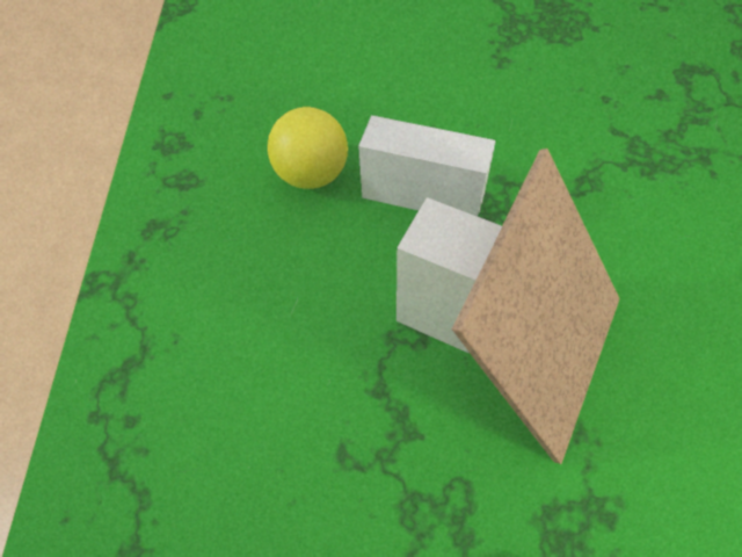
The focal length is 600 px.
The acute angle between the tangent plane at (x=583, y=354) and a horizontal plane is 55°.
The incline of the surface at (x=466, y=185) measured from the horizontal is 90°.
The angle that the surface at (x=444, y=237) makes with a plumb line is 90°.
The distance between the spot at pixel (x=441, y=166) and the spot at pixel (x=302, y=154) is 11.0 cm.
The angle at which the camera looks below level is 60°.
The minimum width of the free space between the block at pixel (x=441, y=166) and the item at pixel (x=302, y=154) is 1.7 cm.
